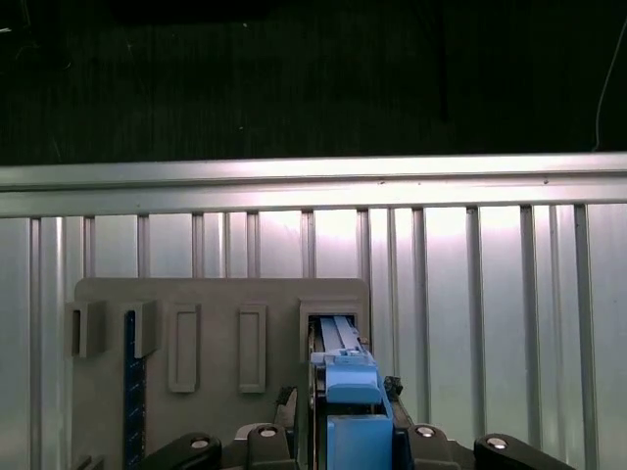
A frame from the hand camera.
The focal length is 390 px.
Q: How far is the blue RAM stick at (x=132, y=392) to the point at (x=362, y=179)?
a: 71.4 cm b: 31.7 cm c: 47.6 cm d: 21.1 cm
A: d: 21.1 cm
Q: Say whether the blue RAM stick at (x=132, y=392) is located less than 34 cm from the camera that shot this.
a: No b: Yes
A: b: Yes
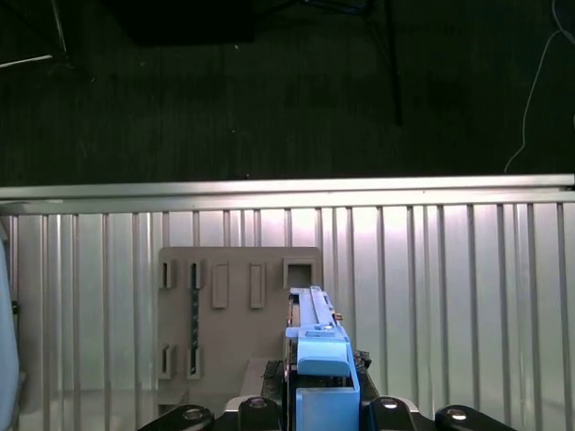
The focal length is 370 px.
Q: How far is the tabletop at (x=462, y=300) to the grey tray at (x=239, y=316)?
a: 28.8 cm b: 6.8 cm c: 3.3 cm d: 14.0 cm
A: a: 28.8 cm
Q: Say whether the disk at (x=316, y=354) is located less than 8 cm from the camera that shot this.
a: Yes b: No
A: b: No
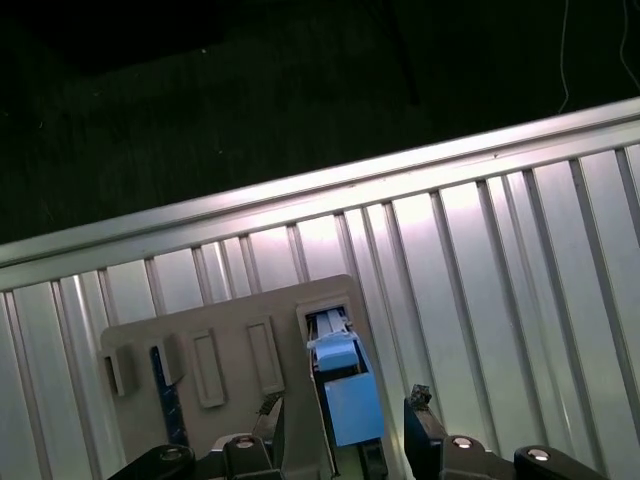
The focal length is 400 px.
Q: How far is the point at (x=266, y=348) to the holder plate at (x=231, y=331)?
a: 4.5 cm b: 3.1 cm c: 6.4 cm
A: b: 3.1 cm
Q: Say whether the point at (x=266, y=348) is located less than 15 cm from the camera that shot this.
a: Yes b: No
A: b: No
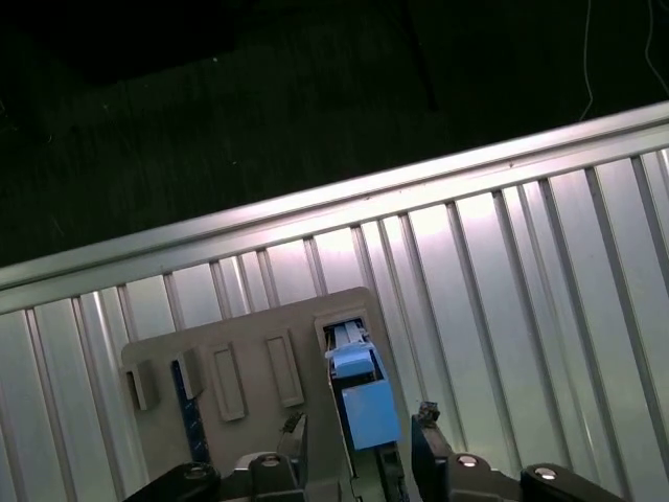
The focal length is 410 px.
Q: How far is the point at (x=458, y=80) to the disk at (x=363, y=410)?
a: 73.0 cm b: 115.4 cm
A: b: 115.4 cm
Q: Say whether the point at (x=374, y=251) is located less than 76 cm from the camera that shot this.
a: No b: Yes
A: b: Yes
